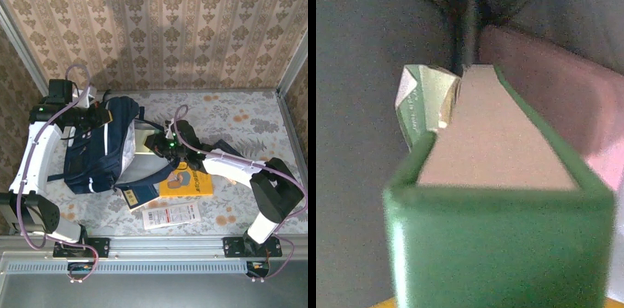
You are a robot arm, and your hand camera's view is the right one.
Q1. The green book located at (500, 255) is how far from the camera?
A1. roughly 4 cm

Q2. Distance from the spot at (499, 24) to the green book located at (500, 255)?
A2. roughly 29 cm

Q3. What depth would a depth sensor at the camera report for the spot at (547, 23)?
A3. roughly 25 cm

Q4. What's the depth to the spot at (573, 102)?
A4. roughly 20 cm

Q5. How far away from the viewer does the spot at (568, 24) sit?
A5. roughly 23 cm

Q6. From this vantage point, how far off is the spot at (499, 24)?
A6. roughly 31 cm

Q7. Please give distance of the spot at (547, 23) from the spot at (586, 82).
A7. roughly 8 cm

